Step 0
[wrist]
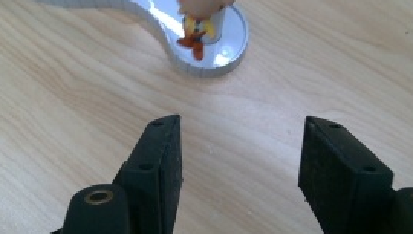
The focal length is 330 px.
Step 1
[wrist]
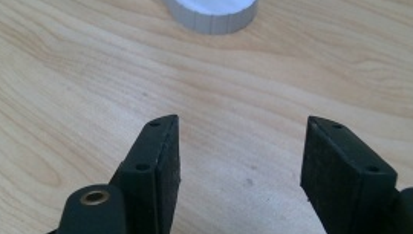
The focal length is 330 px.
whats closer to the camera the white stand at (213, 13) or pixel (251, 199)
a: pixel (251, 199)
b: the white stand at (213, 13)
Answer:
a
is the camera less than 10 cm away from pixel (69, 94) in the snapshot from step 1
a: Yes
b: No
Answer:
b
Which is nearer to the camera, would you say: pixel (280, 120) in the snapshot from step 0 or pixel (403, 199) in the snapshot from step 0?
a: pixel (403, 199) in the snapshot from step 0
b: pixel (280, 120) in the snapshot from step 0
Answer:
a
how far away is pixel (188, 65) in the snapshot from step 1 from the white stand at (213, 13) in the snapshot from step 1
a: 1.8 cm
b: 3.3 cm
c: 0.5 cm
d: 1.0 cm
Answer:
b
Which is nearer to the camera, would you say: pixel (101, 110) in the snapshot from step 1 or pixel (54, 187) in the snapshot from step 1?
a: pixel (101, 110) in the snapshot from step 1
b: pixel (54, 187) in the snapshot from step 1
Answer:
b
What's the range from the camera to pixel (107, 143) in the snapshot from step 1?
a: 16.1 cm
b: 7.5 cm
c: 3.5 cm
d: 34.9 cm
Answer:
a
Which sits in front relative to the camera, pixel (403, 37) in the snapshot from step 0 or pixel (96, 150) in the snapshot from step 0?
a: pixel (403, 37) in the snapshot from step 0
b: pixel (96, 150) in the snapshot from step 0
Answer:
b
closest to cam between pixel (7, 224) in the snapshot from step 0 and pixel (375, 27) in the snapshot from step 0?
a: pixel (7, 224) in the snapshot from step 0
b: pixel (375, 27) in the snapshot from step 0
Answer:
a
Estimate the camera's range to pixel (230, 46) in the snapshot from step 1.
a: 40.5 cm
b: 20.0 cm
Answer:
b
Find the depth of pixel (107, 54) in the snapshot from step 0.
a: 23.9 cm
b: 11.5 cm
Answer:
a
